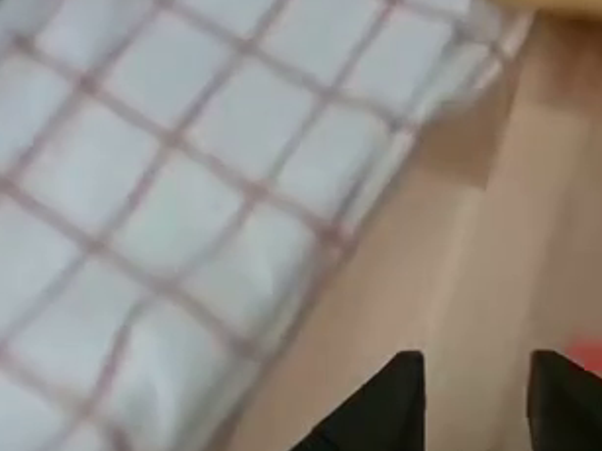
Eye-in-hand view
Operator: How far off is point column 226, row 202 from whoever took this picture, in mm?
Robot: 325 millimeters
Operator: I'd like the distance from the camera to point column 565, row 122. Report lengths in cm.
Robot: 30.7 centimeters
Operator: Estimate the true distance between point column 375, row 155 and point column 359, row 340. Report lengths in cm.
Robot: 9.3 centimeters
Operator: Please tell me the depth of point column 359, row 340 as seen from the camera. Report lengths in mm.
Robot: 291 millimeters
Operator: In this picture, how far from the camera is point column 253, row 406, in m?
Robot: 0.290 meters
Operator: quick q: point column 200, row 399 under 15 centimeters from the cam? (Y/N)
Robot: N
